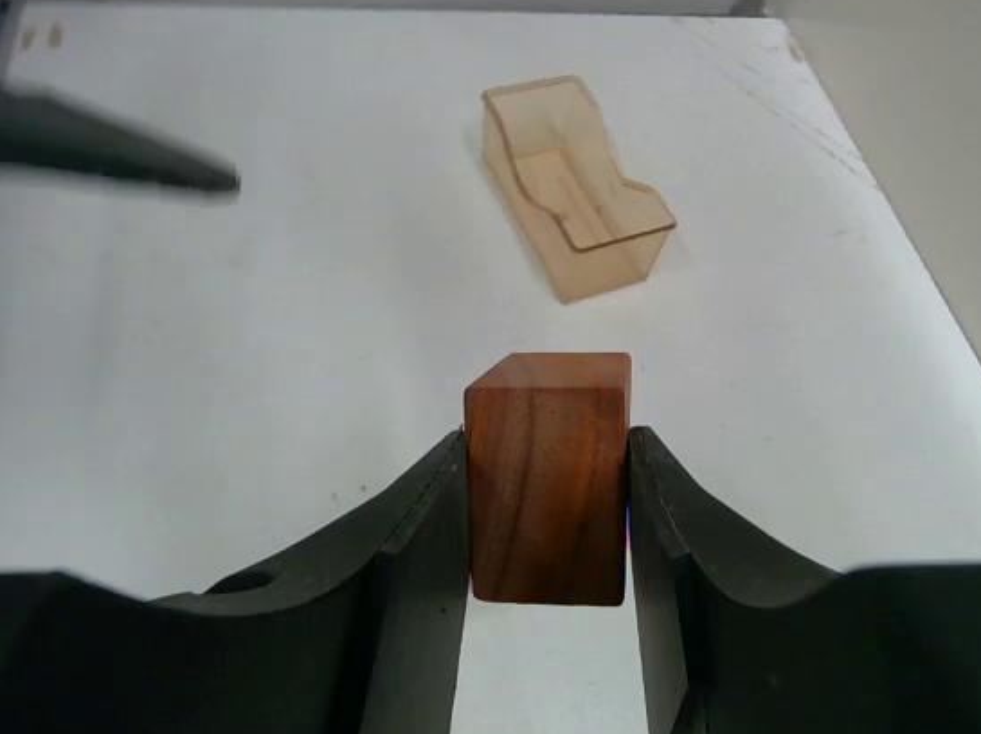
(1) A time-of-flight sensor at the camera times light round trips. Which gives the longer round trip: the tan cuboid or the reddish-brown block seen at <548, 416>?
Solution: the tan cuboid
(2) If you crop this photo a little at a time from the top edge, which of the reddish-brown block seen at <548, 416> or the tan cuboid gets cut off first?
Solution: the tan cuboid
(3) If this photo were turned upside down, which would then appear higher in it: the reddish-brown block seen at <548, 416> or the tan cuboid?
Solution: the reddish-brown block
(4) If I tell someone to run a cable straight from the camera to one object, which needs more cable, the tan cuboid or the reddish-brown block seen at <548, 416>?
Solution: the tan cuboid
